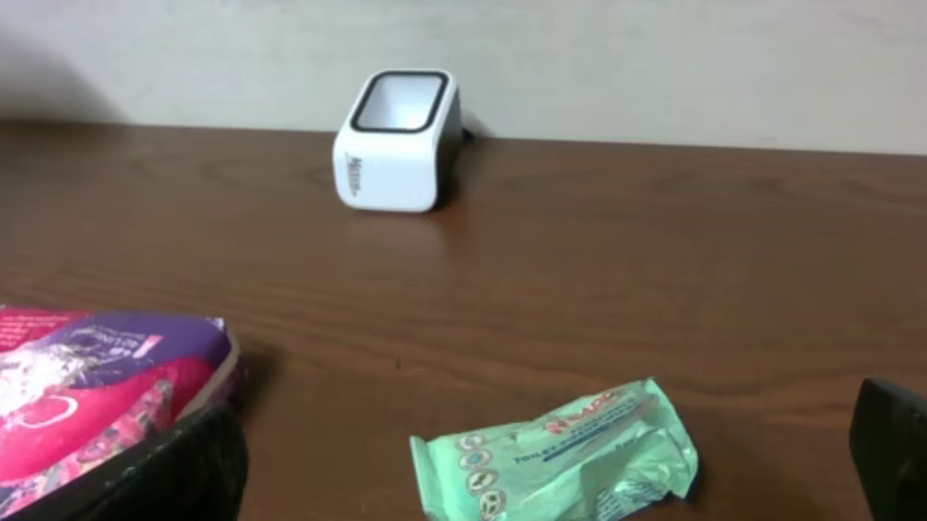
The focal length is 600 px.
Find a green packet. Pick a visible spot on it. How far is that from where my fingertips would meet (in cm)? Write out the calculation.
Where the fingertips would meet: pixel (532, 446), depth ≈ 9.5 cm
Green packet: pixel (533, 481), depth ≈ 24.3 cm
Ahead = object depth - fingertip depth = 24.3 - 9.5 = 14.8 cm
Right of the fingertips ≈ 0.0 cm
Down from the fingertips ≈ 6.9 cm
Total distance = sqrt(ahead^2 + right^2 + down^2) = sqrt(14.8^2 + 0.0^2 + 6.9^2) = 16.3 cm
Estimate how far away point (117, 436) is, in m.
0.24
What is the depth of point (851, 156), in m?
0.57
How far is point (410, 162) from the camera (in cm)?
47.4
